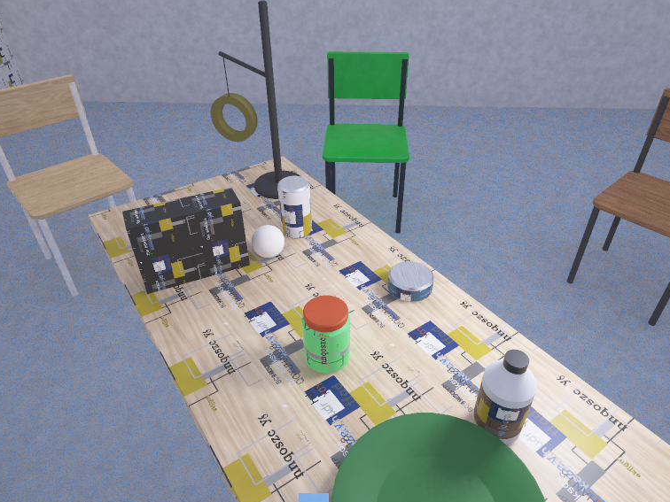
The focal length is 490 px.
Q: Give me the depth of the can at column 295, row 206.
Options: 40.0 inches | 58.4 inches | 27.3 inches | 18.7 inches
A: 40.0 inches
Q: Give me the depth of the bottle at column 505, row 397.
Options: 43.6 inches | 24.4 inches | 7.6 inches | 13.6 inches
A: 24.4 inches
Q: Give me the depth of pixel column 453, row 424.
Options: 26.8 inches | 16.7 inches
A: 26.8 inches
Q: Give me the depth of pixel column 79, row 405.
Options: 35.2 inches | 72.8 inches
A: 72.8 inches
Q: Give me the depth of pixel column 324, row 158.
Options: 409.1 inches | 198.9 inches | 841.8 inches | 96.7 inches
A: 96.7 inches
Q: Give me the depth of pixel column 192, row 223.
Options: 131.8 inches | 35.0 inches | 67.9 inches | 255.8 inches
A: 35.0 inches
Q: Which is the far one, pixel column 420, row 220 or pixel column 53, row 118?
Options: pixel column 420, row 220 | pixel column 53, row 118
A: pixel column 420, row 220
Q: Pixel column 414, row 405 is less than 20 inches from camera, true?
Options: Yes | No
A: No
